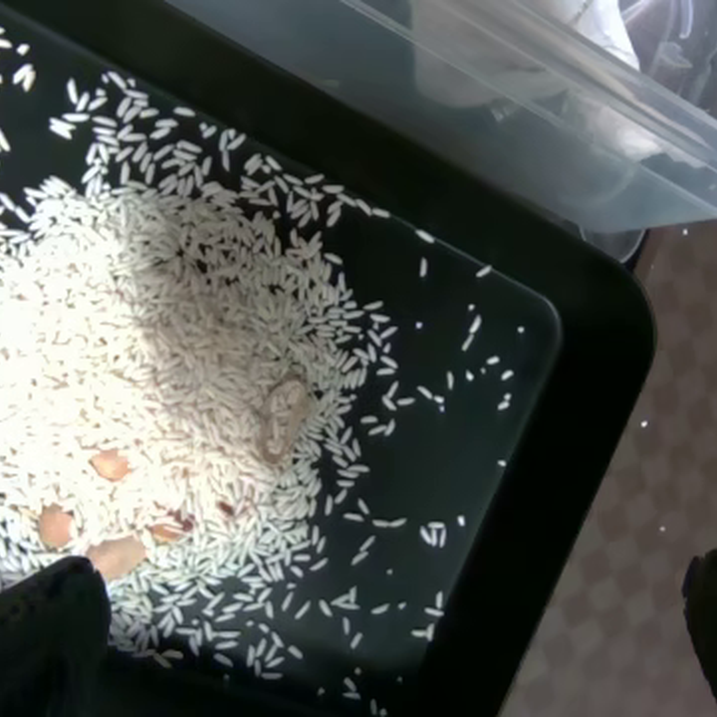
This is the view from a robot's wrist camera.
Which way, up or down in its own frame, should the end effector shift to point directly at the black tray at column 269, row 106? up
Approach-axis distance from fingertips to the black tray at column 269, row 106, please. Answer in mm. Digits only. 133
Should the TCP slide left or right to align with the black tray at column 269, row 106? left
